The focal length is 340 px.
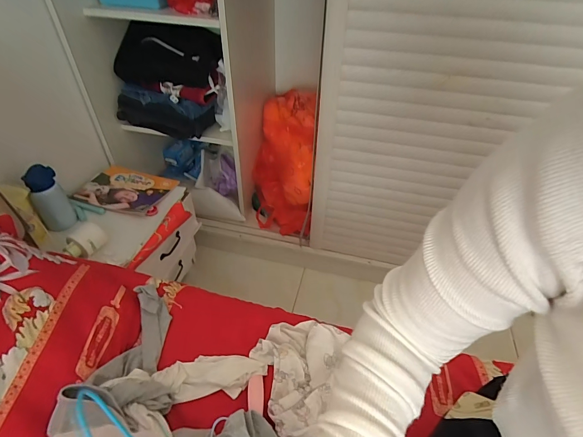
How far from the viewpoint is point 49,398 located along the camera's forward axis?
530 mm

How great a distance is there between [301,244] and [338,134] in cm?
49.9

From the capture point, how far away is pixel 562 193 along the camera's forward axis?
0.172 meters

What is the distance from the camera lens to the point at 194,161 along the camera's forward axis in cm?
153.7

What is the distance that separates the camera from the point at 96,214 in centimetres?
103.1

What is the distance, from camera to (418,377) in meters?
0.327

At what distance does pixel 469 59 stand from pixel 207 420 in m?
0.922

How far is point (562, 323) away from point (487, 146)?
85.0 cm

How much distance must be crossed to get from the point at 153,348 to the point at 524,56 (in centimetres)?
97.7

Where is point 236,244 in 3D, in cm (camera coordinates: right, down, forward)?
(-22.9, 11.0, 141.6)

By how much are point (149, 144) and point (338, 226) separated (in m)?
0.876

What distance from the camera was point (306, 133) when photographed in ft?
4.268

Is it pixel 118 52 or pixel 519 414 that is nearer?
pixel 519 414

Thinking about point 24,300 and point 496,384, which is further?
point 24,300

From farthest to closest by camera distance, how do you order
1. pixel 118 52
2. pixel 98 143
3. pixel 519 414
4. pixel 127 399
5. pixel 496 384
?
pixel 98 143 → pixel 118 52 → pixel 127 399 → pixel 496 384 → pixel 519 414

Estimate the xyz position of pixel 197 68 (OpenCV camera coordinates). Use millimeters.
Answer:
(-314, -500, 1139)

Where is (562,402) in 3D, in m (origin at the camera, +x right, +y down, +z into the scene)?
(0.177, 0.120, 0.223)

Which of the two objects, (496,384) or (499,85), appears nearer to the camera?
(496,384)

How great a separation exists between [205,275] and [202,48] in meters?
0.847

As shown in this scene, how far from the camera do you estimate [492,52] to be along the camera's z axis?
2.466ft

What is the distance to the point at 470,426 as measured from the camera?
16.44 inches

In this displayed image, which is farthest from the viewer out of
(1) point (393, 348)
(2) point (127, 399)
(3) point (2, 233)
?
(3) point (2, 233)

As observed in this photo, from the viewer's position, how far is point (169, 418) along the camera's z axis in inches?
22.49
